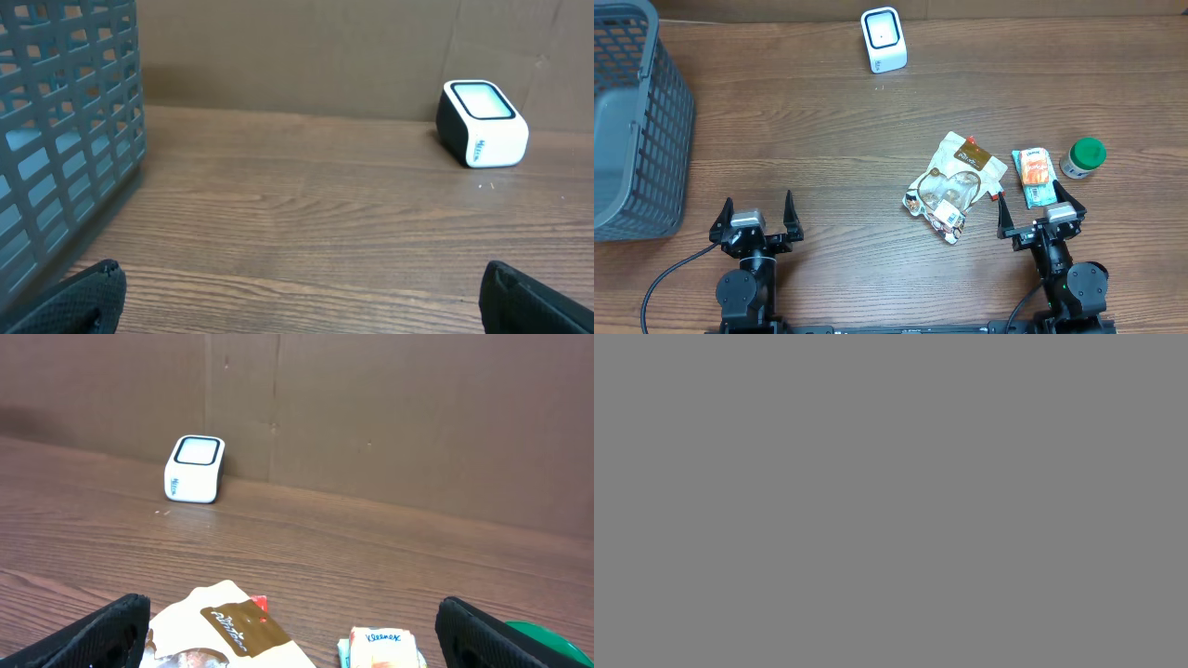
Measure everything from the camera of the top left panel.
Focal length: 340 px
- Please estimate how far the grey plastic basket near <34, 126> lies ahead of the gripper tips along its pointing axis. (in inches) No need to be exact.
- About 6 inches.
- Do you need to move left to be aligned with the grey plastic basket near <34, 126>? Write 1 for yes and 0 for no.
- 1
